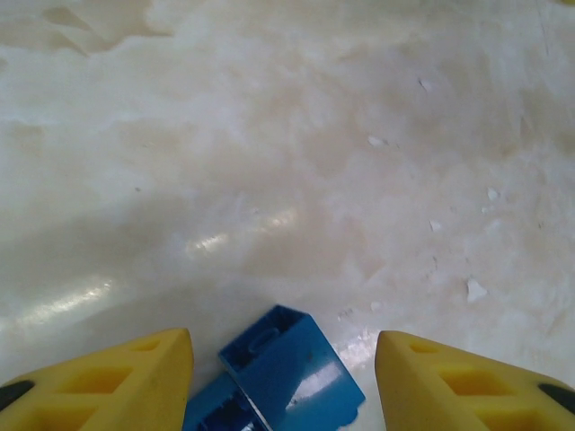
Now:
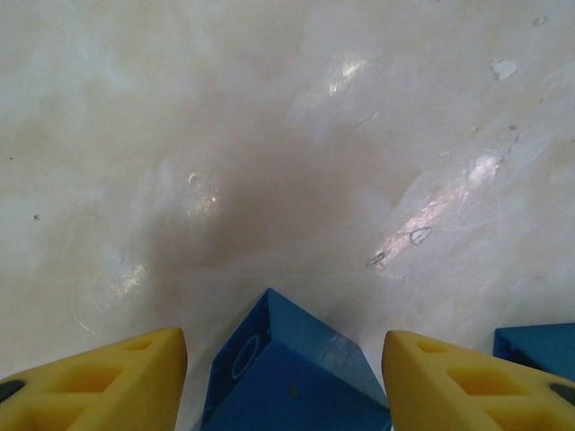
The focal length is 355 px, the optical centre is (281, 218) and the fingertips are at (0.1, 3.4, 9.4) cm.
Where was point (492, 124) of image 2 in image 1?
[426, 253]
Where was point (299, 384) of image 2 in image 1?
[314, 352]
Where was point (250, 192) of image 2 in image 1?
[286, 235]
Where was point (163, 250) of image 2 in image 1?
[215, 251]
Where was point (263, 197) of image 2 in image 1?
[292, 242]
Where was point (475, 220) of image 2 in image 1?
[408, 309]
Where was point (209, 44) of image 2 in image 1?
[296, 142]
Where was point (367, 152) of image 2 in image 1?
[359, 239]
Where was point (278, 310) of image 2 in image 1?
[290, 314]
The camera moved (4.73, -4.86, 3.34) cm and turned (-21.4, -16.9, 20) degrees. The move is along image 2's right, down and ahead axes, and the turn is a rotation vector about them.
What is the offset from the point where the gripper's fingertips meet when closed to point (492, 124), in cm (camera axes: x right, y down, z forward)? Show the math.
In image 1: (426, 253)
Lens distortion: small
Without the rotation = (426, 253) rotated by (21.4, 16.9, -20) degrees = (563, 23)
Parallax in y = 23 - 124 = -101 px
Pixels from centre = 23 - 218 = -195 px
Depth = (focal length * move down - pixels from centre * move ahead) / parallax = (355 * (-4.86) - (-195) * 3.34) / (-101) = (-1725.3 - (-651.3)) / (-101) = -1074 / (-101) = 10.6 cm
Right of the camera ~ 6.4 cm
Down from the camera ~ -2.9 cm
From the fingertips = (right, down, depth) - fingertips = (6.4, -2.9, 10.6) - (0.1, 3.4, 9.4) = (6.3, -6.3, 1.2) cm
Is that point where the fingertips would close? no
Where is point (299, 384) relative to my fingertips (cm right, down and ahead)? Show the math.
In image 1: (314, 352)
Lens distortion: small
Without the rotation = (314, 352) rotated by (21.4, 16.9, -20) degrees = (443, 182)
Parallax in y = 182 - 384 = -202 px
Pixels from centre = 182 - 218 = -36 px
Depth = (focal length * move down - pixels from centre * move ahead) / parallax = (355 * (-4.86) - (-36) * 3.34) / (-202) = (-1725.3 - (-120.24)) / (-202) = -1605.06 / (-202) = 7.9 cm
Right of the camera = (x - centre x) * depth / focal length = (299 - 281) * 7.9 / 355 = 0.4 cm
Down from the camera = (y - centre y) * depth / focal length = (384 - 218) * 7.9 / 355 = 3.7 cm
From the fingertips = (right, down, depth) - fingertips = (0.4, 3.7, 7.9) - (0.1, 3.4, 9.4) = (0.3, 0.3, -1.5) cm
Is that point where the fingertips would close? yes
